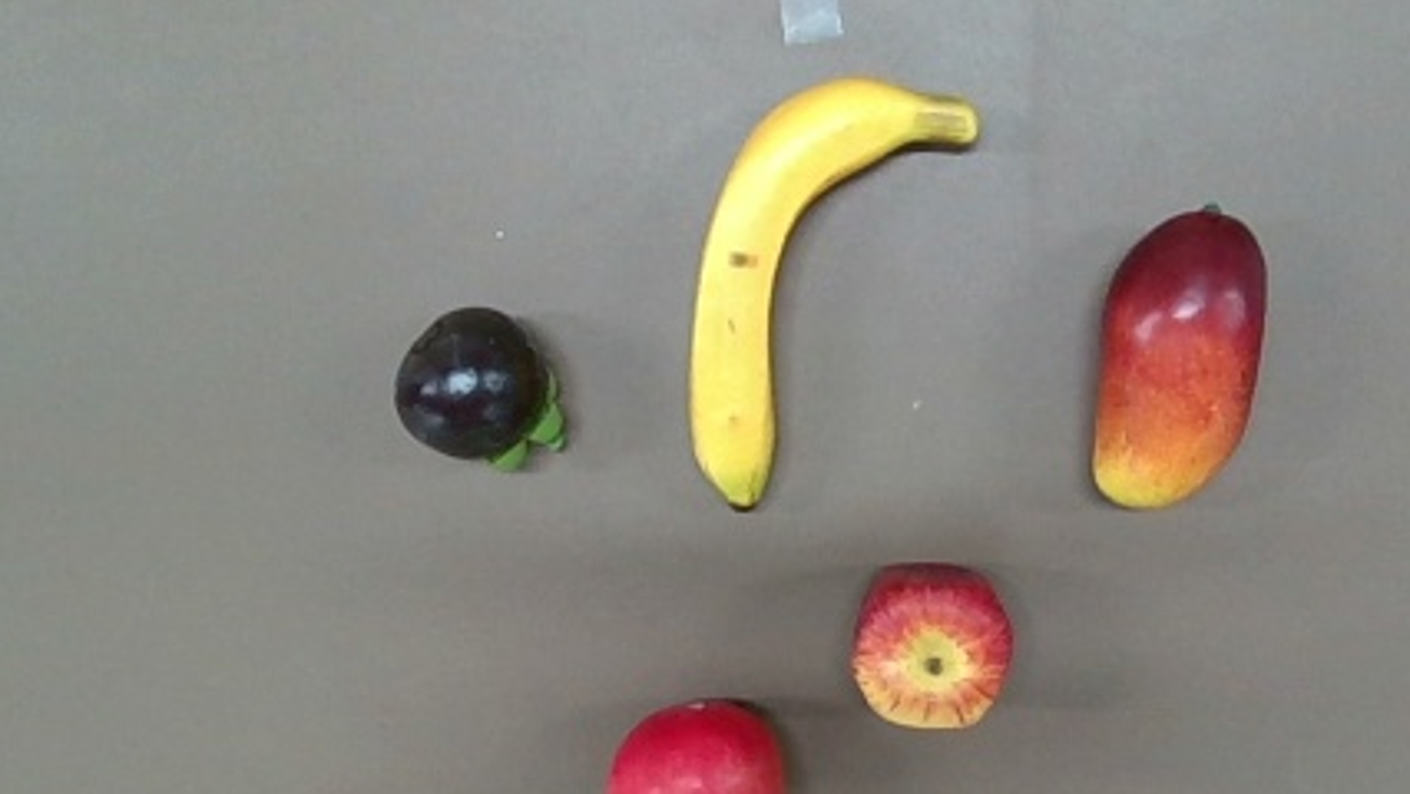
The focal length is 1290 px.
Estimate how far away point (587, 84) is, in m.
0.538
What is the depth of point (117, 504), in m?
0.580
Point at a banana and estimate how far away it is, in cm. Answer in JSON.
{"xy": [766, 259], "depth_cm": 51.3}
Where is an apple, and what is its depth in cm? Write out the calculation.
Location: (928, 646)
Endpoints: (933, 567), (933, 729)
Size in the image = 729 - 567 = 162 px
Physical size: about 6.5 cm
Distance = focal length * physical size / size in the image = 1290 * 6.5 / 162 = 51.8 cm
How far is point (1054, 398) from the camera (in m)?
0.553
